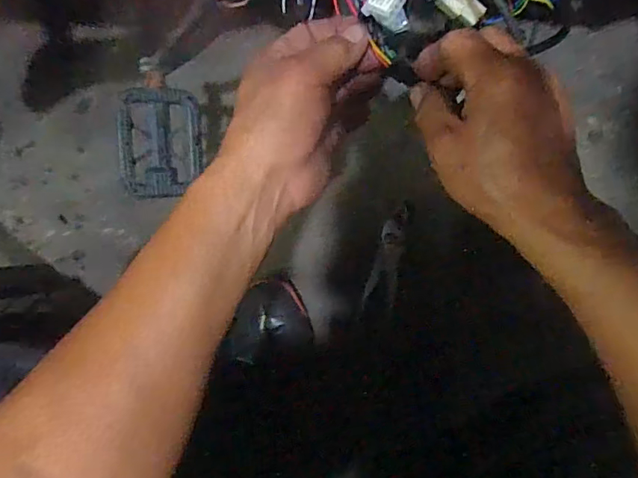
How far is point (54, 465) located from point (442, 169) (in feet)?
0.75

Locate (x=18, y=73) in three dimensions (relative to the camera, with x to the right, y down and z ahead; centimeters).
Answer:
(-39.5, -21.7, 65.2)

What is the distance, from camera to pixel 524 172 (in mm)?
244

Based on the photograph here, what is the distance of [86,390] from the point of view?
0.699 ft

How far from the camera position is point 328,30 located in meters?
0.31

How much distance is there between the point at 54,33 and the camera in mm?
637

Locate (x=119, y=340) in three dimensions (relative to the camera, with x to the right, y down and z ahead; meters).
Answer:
(-0.092, 0.046, 0.228)

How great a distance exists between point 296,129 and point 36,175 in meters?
0.51

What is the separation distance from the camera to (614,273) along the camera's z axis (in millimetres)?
234

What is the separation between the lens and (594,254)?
9.32 inches

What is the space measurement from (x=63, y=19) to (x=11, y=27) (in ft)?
0.23

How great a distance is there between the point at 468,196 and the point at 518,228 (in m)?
0.03

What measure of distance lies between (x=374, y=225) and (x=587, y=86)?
293mm

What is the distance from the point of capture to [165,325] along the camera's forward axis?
0.23 meters

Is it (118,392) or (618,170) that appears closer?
(118,392)

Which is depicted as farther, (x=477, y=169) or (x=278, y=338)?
(x=278, y=338)

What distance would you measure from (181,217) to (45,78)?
0.54 meters

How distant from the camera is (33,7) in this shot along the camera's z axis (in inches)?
24.60

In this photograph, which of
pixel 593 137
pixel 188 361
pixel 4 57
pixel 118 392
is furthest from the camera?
pixel 4 57

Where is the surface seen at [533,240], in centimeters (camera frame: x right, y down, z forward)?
(10.8, 0.1, 25.1)

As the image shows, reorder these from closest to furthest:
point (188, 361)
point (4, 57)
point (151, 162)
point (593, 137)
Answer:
point (188, 361) < point (151, 162) < point (593, 137) < point (4, 57)

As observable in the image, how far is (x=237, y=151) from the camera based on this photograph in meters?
0.26
